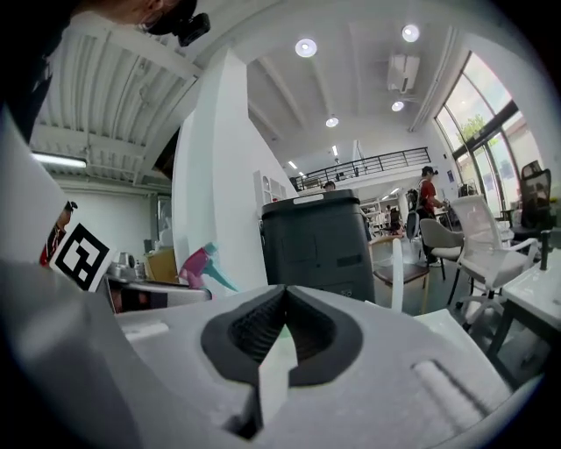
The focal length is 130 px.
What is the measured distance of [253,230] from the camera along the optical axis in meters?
0.59

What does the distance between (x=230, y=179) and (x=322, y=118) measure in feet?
19.31

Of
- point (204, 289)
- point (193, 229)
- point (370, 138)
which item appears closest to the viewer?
point (204, 289)

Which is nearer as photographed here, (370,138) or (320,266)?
(320,266)

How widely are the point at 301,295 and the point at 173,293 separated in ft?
0.51

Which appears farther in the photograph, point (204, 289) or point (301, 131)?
point (301, 131)

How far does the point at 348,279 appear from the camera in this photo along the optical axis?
0.56 m

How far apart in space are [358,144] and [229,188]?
20.821ft

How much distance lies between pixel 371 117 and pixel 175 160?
21.971 feet

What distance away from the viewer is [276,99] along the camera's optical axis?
3.70 m

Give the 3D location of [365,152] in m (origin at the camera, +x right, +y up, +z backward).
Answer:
(3.495, 2.934, -4.601)

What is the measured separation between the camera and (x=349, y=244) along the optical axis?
570mm

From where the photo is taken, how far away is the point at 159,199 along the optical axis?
5.373 ft

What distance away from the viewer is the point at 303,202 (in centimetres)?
56.6

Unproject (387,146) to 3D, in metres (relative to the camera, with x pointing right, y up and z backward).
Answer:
(4.278, 3.086, -4.126)

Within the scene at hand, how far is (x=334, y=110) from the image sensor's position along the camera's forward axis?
4.01 metres

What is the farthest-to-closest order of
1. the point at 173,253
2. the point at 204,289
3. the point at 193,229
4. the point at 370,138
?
1. the point at 370,138
2. the point at 173,253
3. the point at 193,229
4. the point at 204,289

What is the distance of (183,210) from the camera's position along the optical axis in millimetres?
1158

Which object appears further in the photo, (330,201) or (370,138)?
(370,138)

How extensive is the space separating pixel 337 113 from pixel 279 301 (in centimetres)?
634.4

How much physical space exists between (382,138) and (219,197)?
6.66m

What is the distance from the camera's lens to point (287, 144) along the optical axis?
18.266 ft

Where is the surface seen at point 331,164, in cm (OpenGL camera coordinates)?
(242.4, 283.4, -593.6)
